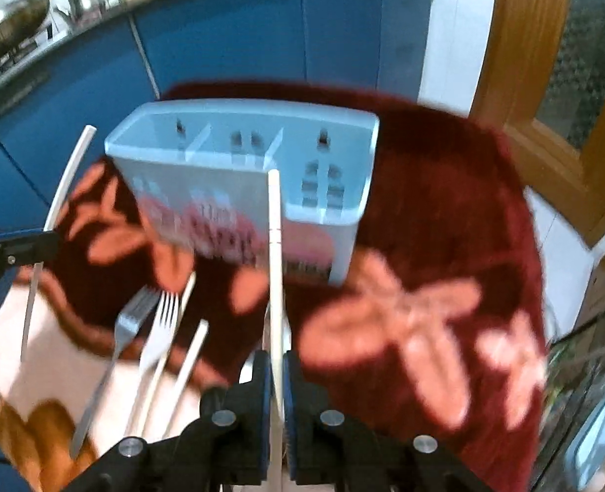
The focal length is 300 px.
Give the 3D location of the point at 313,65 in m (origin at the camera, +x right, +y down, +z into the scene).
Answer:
(0.048, -0.593, 0.865)

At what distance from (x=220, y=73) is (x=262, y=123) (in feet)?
2.08

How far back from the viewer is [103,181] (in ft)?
1.09

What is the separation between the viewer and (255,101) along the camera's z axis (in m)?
0.40

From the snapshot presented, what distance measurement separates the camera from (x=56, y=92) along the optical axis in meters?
0.42

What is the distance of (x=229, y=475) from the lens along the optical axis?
5.8 centimetres

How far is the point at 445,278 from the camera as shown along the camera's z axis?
0.24 metres

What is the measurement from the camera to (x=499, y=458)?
143mm

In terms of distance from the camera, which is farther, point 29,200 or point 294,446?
point 29,200

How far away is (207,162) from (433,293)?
20.1 centimetres

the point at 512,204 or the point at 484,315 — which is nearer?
the point at 484,315

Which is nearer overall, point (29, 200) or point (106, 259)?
point (106, 259)

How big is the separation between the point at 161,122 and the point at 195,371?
0.20 metres

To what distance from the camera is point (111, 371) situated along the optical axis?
192mm

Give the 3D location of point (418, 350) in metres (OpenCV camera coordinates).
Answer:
(0.085, 0.072, 0.196)

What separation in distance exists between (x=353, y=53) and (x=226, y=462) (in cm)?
117.0

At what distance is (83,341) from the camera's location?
0.677ft
